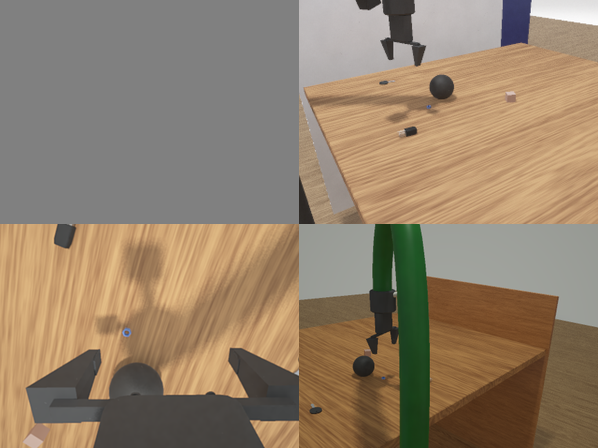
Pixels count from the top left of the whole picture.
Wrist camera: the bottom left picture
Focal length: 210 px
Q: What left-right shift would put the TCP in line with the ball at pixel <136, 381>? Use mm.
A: It comes to 26 millimeters to the left.
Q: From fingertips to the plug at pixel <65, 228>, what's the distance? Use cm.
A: My estimate: 17.0 centimeters.
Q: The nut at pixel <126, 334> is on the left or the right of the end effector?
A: The nut at pixel <126, 334>? left.
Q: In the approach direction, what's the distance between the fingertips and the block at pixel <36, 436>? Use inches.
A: Roughly 3.8 inches.
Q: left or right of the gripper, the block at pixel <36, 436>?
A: Left, judging by the image.
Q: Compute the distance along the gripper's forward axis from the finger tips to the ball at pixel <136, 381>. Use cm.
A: I'd say 6.4 centimeters.
